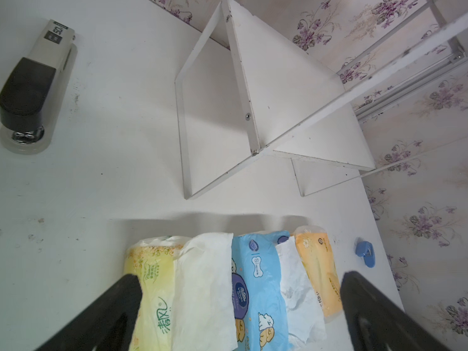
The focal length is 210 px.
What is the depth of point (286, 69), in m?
0.289
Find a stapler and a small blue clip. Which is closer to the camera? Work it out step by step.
Stapler: pixel (30, 98), depth ≈ 18.9 cm
Small blue clip: pixel (364, 250), depth ≈ 53.5 cm
Compare the depths: 18.9 < 53.5
Answer: stapler
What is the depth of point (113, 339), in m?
0.078
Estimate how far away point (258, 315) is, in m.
0.252
